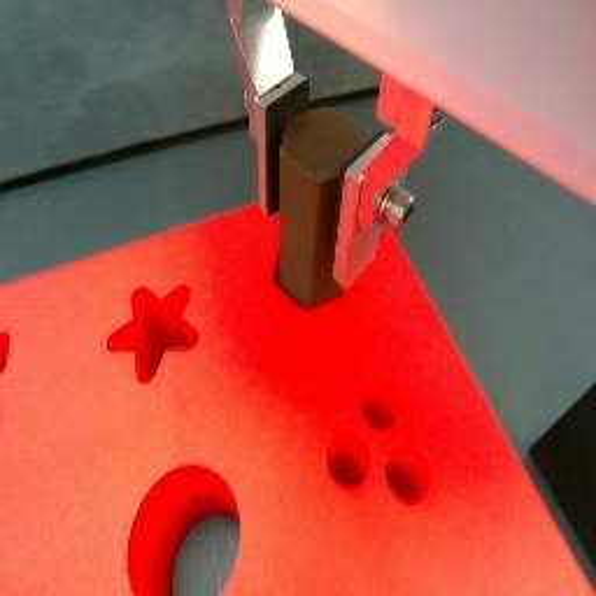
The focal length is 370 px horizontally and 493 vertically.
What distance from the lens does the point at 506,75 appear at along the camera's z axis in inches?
2.45

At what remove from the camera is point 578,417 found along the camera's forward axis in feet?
0.48

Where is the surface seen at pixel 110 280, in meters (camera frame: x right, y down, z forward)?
(-0.082, -0.007, 0.164)

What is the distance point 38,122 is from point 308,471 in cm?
28.8

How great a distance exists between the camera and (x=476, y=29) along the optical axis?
6.3 cm

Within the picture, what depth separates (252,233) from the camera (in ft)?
0.58

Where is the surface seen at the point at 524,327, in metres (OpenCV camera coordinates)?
(0.134, 0.011, 0.206)

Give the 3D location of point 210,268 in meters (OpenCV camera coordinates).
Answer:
(-0.037, -0.011, 0.166)

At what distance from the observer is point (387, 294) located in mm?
157

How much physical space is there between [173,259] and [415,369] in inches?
4.42

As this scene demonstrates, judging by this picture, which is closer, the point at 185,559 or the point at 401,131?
the point at 401,131

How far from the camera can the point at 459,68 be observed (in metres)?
0.07

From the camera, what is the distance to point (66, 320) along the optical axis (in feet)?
0.51

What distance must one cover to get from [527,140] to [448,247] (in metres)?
0.18

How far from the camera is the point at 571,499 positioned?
15.6 centimetres

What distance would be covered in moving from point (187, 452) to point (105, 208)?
193 millimetres

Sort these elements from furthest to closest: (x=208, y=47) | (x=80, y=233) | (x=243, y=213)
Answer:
(x=208, y=47) → (x=80, y=233) → (x=243, y=213)

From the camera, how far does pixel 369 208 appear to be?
11.1cm

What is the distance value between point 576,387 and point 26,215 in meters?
0.36

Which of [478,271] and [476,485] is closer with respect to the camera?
[476,485]

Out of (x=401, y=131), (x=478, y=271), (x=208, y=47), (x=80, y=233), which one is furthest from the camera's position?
(x=208, y=47)

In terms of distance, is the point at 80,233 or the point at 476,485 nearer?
the point at 476,485

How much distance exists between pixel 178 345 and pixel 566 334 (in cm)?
21.2
